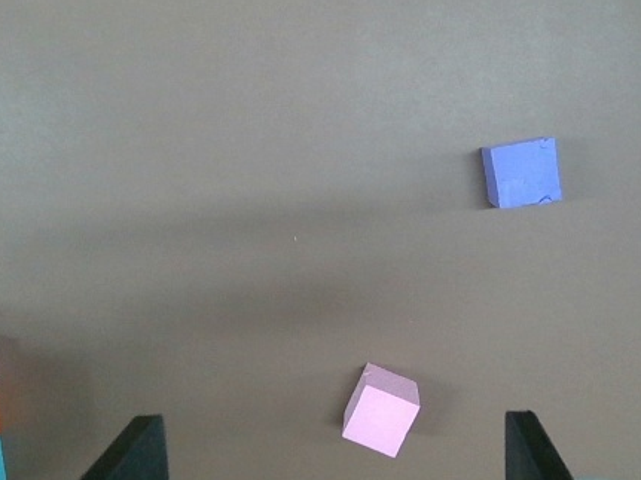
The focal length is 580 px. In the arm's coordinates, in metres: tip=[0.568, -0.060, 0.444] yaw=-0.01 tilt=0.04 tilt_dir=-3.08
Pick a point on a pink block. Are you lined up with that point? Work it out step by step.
Pink block: pixel (382, 407)
Going straight down, the gripper lands at: (375, 216)
Gap right in the picture ≈ 0.006 m
Gap up in the picture ≈ -0.185 m
Picture right, in the arm's axes = (cos(yaw), sin(yaw)) = (cos(-0.01), sin(-0.01)) = (1.000, -0.010)
Picture up, in the arm's axes = (-sin(yaw), cos(yaw)) = (0.010, 1.000)
Move = gap right * picture right + gap up * picture up = 0.006 * (1.000, -0.010) + (-0.185) * (0.010, 1.000) = (0.004, -0.185) m
Target = tip + move = (0.568, -0.060) + (0.004, -0.185) = (0.572, -0.245) m
Distance to move = sqrt(0.004^2 + (-0.185)^2) = 0.185 m
Lined up (within 0.02 m)? 0.185 >= 0.02, so no
